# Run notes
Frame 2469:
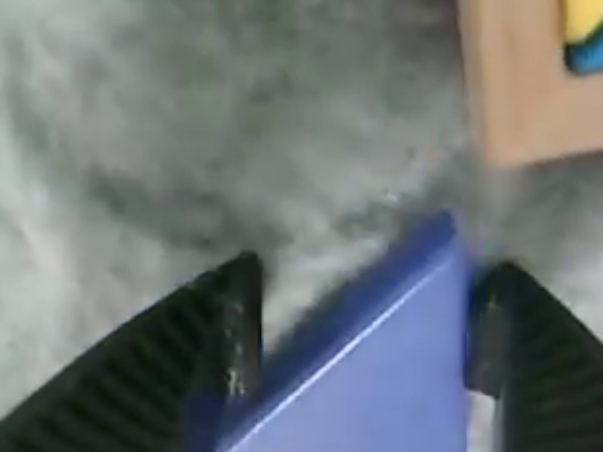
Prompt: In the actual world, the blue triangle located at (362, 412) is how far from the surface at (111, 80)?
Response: The distance is about 56 millimetres.

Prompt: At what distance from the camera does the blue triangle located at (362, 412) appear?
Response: Roughly 124 millimetres.

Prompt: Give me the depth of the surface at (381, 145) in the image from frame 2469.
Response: 111 millimetres from the camera.

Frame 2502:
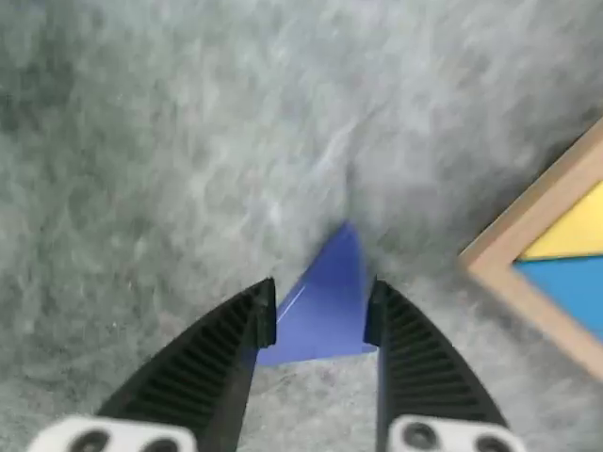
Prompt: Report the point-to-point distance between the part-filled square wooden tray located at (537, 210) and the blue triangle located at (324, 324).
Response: approx 77 millimetres

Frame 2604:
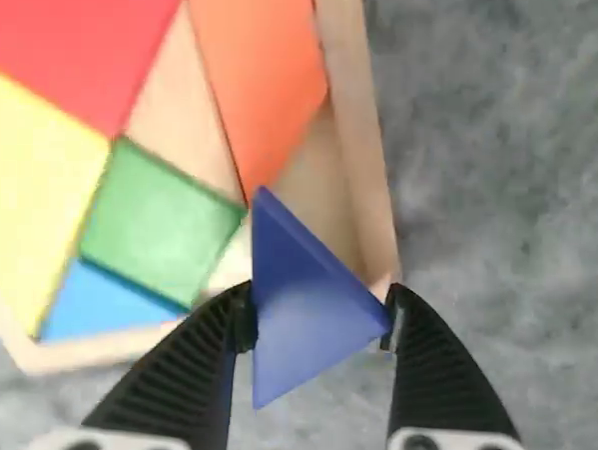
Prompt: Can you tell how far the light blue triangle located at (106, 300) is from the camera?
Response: I'd estimate 134 millimetres.

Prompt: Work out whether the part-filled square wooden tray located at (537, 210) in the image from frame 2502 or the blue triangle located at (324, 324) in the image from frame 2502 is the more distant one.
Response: My answer is the blue triangle.

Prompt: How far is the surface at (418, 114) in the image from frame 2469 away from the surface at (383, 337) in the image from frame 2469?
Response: It's about 30 millimetres.

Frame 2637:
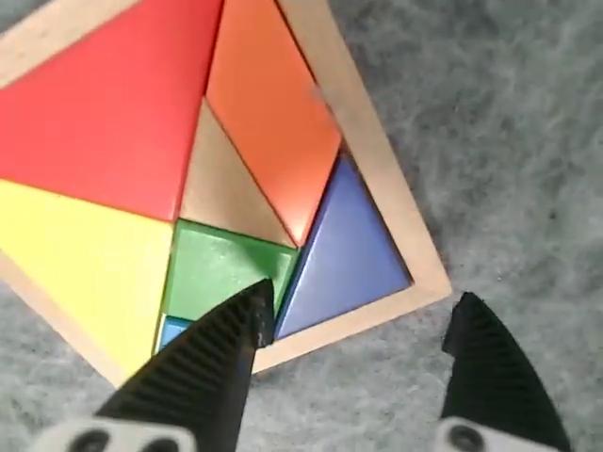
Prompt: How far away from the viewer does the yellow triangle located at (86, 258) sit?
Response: Looks like 129 millimetres.

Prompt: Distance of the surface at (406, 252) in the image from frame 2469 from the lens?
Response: 118 millimetres.

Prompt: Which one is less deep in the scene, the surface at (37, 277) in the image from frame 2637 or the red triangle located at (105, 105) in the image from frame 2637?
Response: It's the red triangle located at (105, 105) in the image from frame 2637.

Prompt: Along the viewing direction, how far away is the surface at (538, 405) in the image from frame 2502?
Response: Roughly 159 millimetres.

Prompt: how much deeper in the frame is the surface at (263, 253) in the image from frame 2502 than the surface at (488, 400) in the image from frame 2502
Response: By about 62 millimetres.

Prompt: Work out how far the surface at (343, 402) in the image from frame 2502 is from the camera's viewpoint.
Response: 163 millimetres or so.

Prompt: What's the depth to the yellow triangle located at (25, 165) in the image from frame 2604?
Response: Looks like 115 millimetres.

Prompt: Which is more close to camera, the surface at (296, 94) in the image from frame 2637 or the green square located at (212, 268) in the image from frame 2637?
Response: The closer one is the surface at (296, 94) in the image from frame 2637.

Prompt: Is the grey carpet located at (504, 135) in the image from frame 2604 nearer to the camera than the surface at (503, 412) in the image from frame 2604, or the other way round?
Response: The surface at (503, 412) in the image from frame 2604 is closest.

